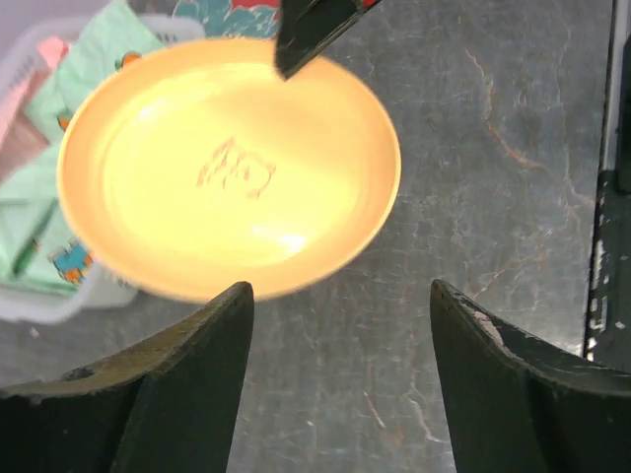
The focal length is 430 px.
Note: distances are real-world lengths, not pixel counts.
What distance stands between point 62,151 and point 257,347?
0.248 m

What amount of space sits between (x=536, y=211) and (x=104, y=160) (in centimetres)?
36.7

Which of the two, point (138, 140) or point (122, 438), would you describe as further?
point (138, 140)

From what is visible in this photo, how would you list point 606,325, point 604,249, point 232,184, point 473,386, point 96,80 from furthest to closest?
point 96,80
point 604,249
point 606,325
point 232,184
point 473,386

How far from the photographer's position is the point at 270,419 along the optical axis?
1.280 ft

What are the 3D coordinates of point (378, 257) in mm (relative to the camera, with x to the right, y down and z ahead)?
(63, 21, 424)

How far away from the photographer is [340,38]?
555 mm

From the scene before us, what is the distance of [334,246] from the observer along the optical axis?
24.2 cm

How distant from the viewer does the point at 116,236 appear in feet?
0.782

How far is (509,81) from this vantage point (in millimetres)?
464

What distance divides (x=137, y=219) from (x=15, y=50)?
1.477 ft

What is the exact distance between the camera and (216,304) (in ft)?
0.401

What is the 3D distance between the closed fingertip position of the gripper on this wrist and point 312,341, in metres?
0.272

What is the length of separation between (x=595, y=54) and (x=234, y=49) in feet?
1.311

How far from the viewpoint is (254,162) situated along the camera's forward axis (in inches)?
11.09

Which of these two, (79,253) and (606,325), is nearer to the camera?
(606,325)

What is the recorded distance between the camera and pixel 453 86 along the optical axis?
18.93 inches

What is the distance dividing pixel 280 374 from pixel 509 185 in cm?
29.2

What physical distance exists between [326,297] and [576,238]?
24.2cm

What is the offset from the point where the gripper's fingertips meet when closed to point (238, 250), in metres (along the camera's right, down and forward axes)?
(-0.052, -0.011, 0.096)

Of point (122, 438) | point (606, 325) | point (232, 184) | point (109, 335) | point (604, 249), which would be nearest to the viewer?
point (122, 438)

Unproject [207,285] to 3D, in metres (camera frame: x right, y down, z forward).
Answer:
(-0.055, 0.025, 0.222)

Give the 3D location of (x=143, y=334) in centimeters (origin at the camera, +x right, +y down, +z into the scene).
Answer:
(-18.0, 10.3, 46.0)

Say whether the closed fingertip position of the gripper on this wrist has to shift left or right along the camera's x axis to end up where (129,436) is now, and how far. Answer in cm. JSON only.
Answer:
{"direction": "left", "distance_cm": 3.6}

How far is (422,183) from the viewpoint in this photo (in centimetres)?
44.3

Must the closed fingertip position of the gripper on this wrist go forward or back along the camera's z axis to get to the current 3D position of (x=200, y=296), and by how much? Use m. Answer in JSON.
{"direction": "forward", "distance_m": 0.062}

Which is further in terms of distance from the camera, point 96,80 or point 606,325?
point 96,80
